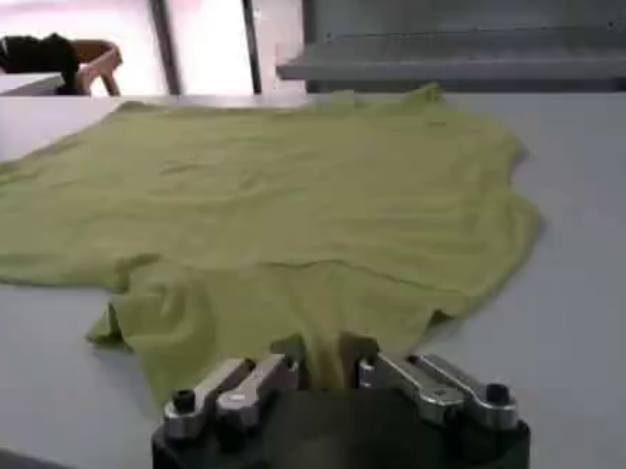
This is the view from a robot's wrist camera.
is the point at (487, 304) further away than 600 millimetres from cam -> no
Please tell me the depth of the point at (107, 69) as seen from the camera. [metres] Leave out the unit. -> 1.665
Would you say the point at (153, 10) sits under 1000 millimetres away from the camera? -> no
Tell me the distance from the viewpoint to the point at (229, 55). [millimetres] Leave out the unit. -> 1879
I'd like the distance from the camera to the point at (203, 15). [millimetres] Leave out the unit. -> 1836
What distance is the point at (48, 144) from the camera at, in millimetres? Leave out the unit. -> 568
